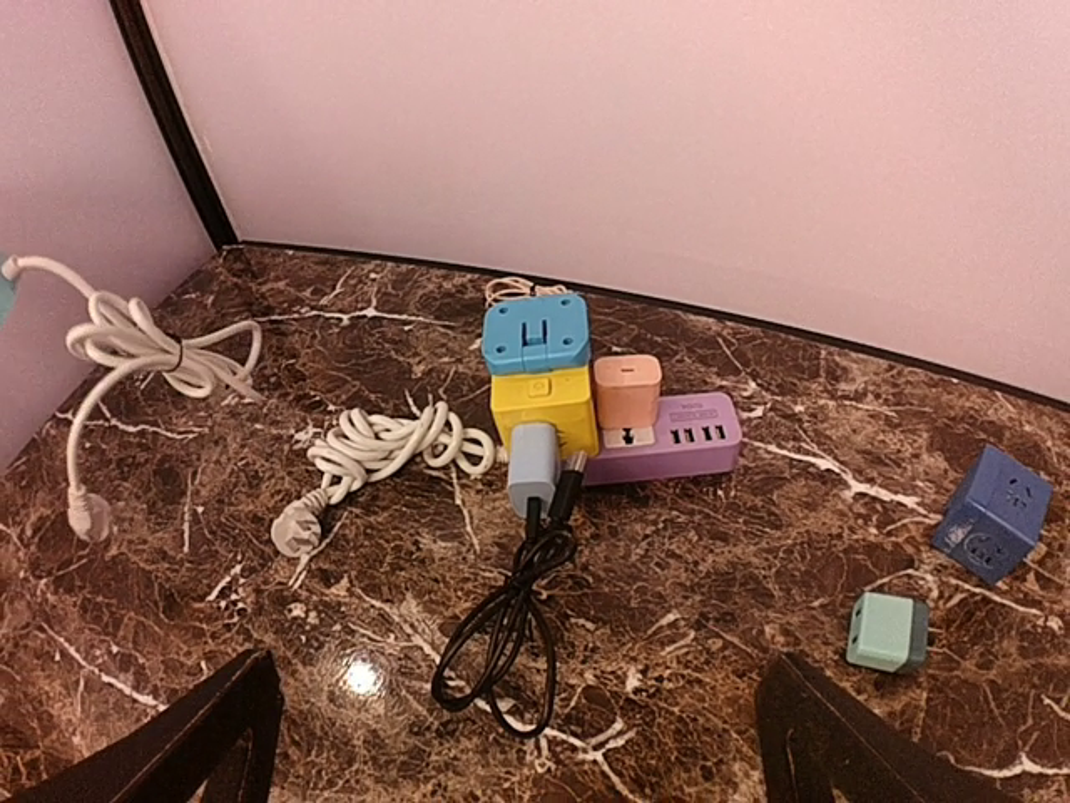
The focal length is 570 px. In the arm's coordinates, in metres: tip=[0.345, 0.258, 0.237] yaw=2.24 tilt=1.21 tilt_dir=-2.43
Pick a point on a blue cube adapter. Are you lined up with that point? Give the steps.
Blue cube adapter: at (535, 332)
Going straight down, the gripper lands at: (575, 794)
Offset right in the image ≈ -0.006 m
Offset up in the image ≈ 0.242 m
Image right, in the arm's axes = (cos(yaw), sin(yaw)) = (cos(2.24), sin(2.24)) = (-0.620, 0.784)
Image up, in the arm's axes = (-sin(yaw), cos(yaw)) = (-0.784, -0.620)
Move = offset right × image right + offset up × image up = -0.006 × (-0.620, 0.784) + 0.242 × (-0.784, -0.620) = (-0.186, -0.155) m
Goal = tip + move = (0.345, 0.258) + (-0.186, -0.155) = (0.159, 0.103) m
Distance to move = √((-0.186)² + (-0.155)²) = 0.242 m
Lined up (within 0.02 m)? 0.242 ≥ 0.02, so no
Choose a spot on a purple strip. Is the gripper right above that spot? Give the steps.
Purple strip: at (661, 439)
Going straight down, the gripper lands at: (575, 794)
Offset right in the image ≈ 0.069 m
Offset up in the image ≈ 0.214 m
Image right, in the arm's axes = (cos(yaw), sin(yaw)) = (cos(2.24), sin(2.24)) = (-0.620, 0.784)
Image up, in the arm's axes = (-sin(yaw), cos(yaw)) = (-0.784, -0.620)
Move = offset right × image right + offset up × image up = 0.069 × (-0.620, 0.784) + 0.214 × (-0.784, -0.620) = (-0.211, -0.079) m
Goal = tip + move = (0.345, 0.258) + (-0.211, -0.079) = (0.134, 0.179) m
Distance to move = √((-0.211)² + (-0.079)²) = 0.225 m
Lined up (within 0.02 m)? 0.225 ≥ 0.02, so no
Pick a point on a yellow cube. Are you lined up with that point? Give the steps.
Yellow cube: at (544, 400)
Going straight down, the gripper lands at: (575, 794)
Offset right in the image ≈ -0.004 m
Offset up in the image ≈ 0.203 m
Image right, in the arm's axes = (cos(yaw), sin(yaw)) = (cos(2.24), sin(2.24)) = (-0.620, 0.784)
Image up, in the arm's axes = (-sin(yaw), cos(yaw)) = (-0.784, -0.620)
Move = offset right × image right + offset up × image up = -0.004 × (-0.620, 0.784) + 0.203 × (-0.784, -0.620) = (-0.157, -0.129) m
Goal = tip + move = (0.345, 0.258) + (-0.157, -0.129) = (0.188, 0.129) m
Distance to move = √((-0.157)² + (-0.129)²) = 0.203 m
Lined up (within 0.02 m)? 0.203 ≥ 0.02, so no
